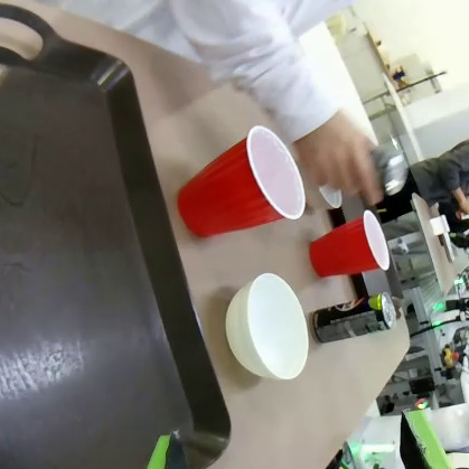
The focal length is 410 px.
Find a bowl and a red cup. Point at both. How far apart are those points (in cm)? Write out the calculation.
Bowl: pixel (268, 335), depth ≈ 42.5 cm
Red cup: pixel (250, 187), depth ≈ 35.1 cm
Gap in the image plane ≈ 14.1 cm
Depth gap = 42.5 - 35.1 = 7.4 cm
Straight-line distance = √(gap in the image plane² + depth gap²) = √(14.1² + 7.4²) = 15.9 cm
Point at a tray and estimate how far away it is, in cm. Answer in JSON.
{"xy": [64, 355], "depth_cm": 26.1}
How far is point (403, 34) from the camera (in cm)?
305.5
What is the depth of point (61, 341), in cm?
26.1
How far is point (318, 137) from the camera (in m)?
0.454
